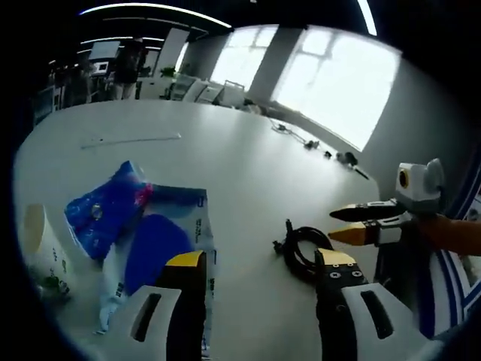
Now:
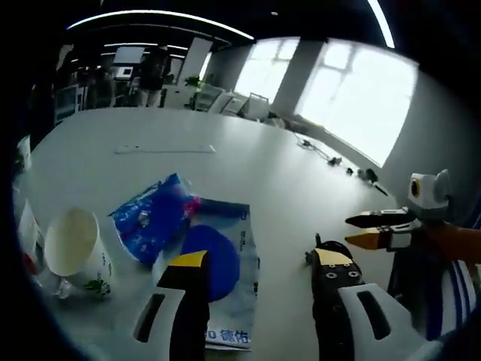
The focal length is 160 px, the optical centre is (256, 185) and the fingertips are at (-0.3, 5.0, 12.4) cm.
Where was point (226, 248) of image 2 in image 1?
[180, 240]
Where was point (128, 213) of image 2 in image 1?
[79, 206]
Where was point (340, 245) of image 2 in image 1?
[319, 233]
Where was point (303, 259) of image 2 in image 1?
[271, 248]
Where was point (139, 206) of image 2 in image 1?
[90, 198]
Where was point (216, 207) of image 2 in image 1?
[170, 193]
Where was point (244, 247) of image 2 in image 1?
[200, 237]
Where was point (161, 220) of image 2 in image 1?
[114, 212]
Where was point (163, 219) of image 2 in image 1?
[116, 210]
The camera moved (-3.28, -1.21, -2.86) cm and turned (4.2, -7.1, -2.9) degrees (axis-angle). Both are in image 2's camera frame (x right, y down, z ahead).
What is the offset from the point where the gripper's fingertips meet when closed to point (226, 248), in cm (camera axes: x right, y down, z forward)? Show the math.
Same point in image 1: (180, 240)
Lens distortion: too large to triangulate
Estimated depth ≈ 19.7 cm
Right of the camera ≈ -3.9 cm
Down from the camera ≈ 8.3 cm
From the fingertips = (right, down, depth) − fingertips = (-3.9, 8.3, 19.7) − (-0.3, 5.0, 12.4) = (-3.6, 3.3, 7.3) cm
Would the fingertips close on that exact spot? no
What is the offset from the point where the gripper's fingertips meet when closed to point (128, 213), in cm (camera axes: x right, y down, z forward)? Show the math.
Same point in image 1: (79, 206)
Lens distortion: too large to triangulate
Estimated depth ≈ 14.1 cm
Right of the camera ≈ -15.1 cm
Down from the camera ≈ 3.2 cm
From the fingertips = (right, down, depth) − fingertips = (-15.1, 3.2, 14.1) − (-0.3, 5.0, 12.4) = (-14.8, -1.8, 1.7) cm
Would the fingertips close on that exact spot? no
